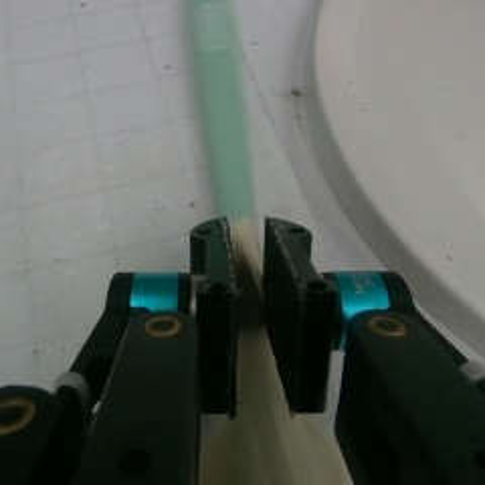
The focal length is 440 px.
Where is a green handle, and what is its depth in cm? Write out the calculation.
Pixel: (225, 130)
Opposite edges: (201, 111), (243, 106)
Size in pixels = √((243 − 201)² + (111 − 106)²) = 42 px
Physical size ≈ 1.4 cm
Depth = focal length × physical size ÷ size in pixels = 440 × 1.4 ÷ 42 = 14.7 cm
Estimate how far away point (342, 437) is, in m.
0.071
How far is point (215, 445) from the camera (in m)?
0.082
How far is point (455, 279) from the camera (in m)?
0.101
